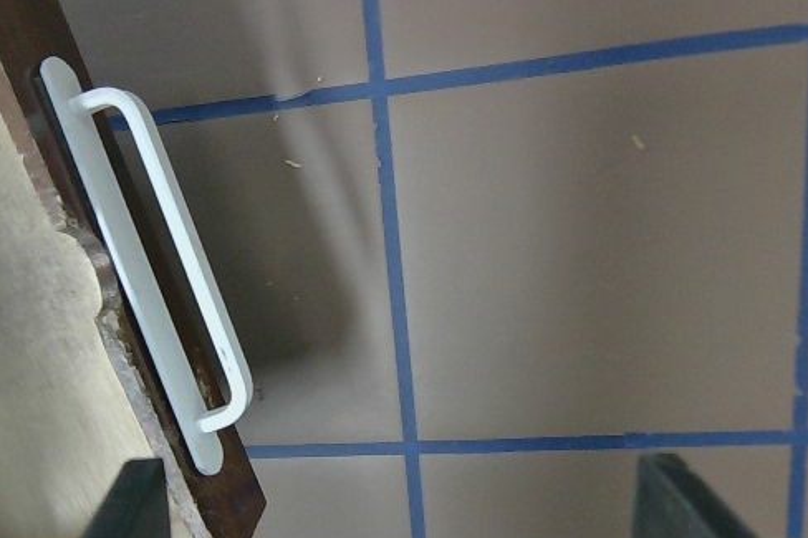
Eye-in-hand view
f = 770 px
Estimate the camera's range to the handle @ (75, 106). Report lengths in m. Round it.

0.34 m

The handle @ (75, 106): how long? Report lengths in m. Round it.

0.16 m

